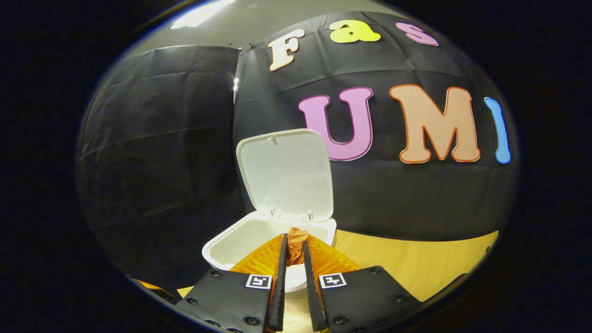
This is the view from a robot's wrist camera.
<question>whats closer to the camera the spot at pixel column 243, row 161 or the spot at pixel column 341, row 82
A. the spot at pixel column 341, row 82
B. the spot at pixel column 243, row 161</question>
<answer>B. the spot at pixel column 243, row 161</answer>
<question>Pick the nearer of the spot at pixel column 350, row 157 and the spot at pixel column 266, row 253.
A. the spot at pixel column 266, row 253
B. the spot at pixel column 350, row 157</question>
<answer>A. the spot at pixel column 266, row 253</answer>
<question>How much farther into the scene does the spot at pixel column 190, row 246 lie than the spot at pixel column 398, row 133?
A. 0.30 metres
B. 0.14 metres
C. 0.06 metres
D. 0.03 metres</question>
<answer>A. 0.30 metres</answer>
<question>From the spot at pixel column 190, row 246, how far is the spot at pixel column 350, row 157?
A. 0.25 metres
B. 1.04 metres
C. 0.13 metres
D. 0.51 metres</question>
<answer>B. 1.04 metres</answer>
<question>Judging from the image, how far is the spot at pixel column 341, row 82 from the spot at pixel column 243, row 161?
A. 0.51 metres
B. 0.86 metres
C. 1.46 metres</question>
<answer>A. 0.51 metres</answer>
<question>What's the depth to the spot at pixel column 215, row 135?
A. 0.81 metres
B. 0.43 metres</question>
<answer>A. 0.81 metres</answer>
